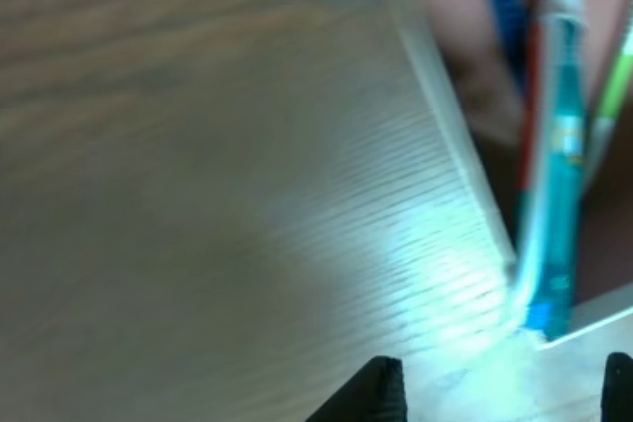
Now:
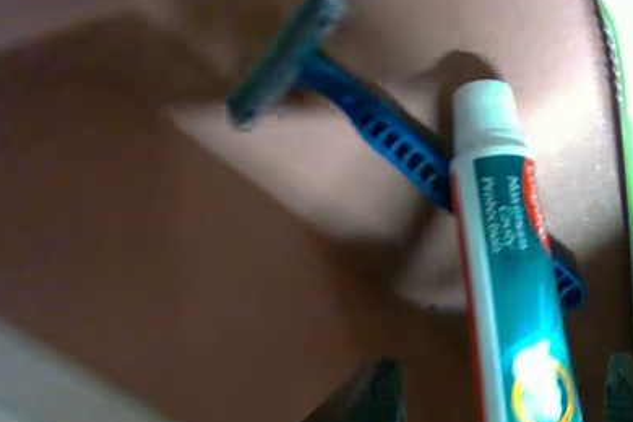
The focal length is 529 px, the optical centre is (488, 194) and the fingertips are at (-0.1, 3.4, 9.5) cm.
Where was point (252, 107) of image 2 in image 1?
out of view
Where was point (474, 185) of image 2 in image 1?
[560, 29]
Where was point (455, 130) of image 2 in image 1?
[543, 1]
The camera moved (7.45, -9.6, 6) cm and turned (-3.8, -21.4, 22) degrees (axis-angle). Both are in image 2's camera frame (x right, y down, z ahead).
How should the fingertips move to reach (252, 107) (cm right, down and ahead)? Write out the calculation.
In image 1: out of view, so can't triangulate
Estimated depth ≈ 13.6 cm
Right of the camera = (x - centre x) * depth / focal length = (252 - 488) * 13.6 / 529 = -6.1 cm
Down from the camera = (y - centre y) * depth / focal length = (107 - 194) * 13.6 / 529 = -2.2 cm
From the fingertips = (right, down, depth) - fingertips = (-6.1, -2.2, 13.6) - (-0.1, 3.4, 9.5) = (-6.0, -5.6, 4.1) cm
Would the fingertips close on that exact spot? no
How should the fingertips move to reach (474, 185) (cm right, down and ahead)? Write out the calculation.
In image 1: (560, 29)
Lens distortion: small
Without the rotation = (560, 29) rotated by (3.8, 21.4, -22) degrees = (693, -88)
Shift in y = -88 - 185 = -273 px
Pixels from centre = -88 - 194 = -282 px
Depth = (focal length * move down - pixels from centre * move ahead) / shift = (529 * (-9.6) - (-282) * 6) / (-273) = (-5078.4 - (-1692)) / (-273) = -3386.4 / (-273) = 12.4 cm
Right of the camera = (x - centre x) * depth / focal length = (474 - 488) * 12.4 / 529 = -0.3 cm
Down from the camera = (y - centre y) * depth / focal length = (185 - 194) * 12.4 / 529 = -0.2 cm
From the fingertips = (right, down, depth) - fingertips = (-0.3, -0.2, 12.4) - (-0.1, 3.4, 9.5) = (-0.2, -3.6, 2.9) cm
Would the fingertips close on that exact spot? no
